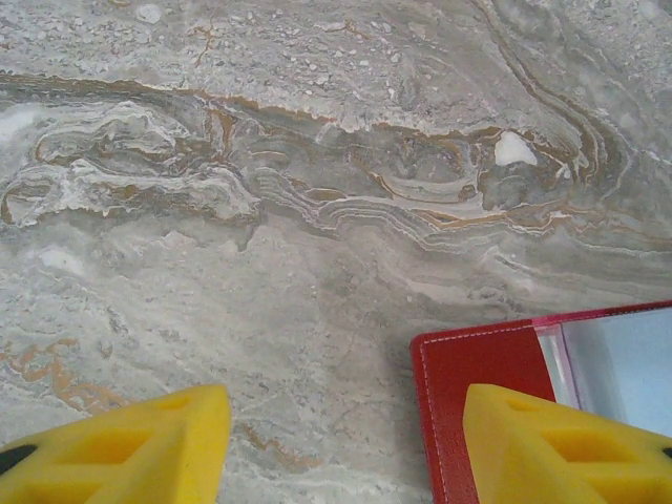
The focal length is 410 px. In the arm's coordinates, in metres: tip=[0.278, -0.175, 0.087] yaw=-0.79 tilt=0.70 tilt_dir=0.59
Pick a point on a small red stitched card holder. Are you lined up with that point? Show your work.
Small red stitched card holder: pixel (582, 359)
Spot straight below the gripper: (317, 384)
Offset right in the image ≈ 0.115 m
Offset up in the image ≈ 0.009 m
Image right, in the arm's axes = (cos(yaw), sin(yaw)) = (cos(-0.79), sin(-0.79)) = (0.704, -0.710)
Image up, in the arm's axes = (-sin(yaw), cos(yaw)) = (0.710, 0.704)
Move = offset right × image right + offset up × image up = 0.115 × (0.704, -0.710) + 0.009 × (0.710, 0.704) = (0.087, -0.075) m
Target = tip + move = (0.278, -0.175) + (0.087, -0.075) = (0.365, -0.250) m
Distance to move = √(0.087² + (-0.075)²) = 0.115 m
Lined up (within 0.02 m)? 0.115 ≥ 0.02, so no
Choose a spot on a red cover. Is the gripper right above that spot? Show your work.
Red cover: pixel (498, 354)
Spot straight below the gripper: (317, 384)
Offset right in the image ≈ 0.071 m
Offset up in the image ≈ 0.011 m
Image right, in the arm's axes = (cos(yaw), sin(yaw)) = (cos(-0.79), sin(-0.79)) = (0.704, -0.710)
Image up, in the arm's axes = (-sin(yaw), cos(yaw)) = (0.710, 0.704)
Move = offset right × image right + offset up × image up = 0.071 × (0.704, -0.710) + 0.011 × (0.710, 0.704) = (0.058, -0.043) m
Target = tip + move = (0.278, -0.175) + (0.058, -0.043) = (0.336, -0.218) m
Distance to move = √(0.058² + (-0.043)²) = 0.072 m
Lined up (within 0.02 m)? 0.072 ≥ 0.02, so no
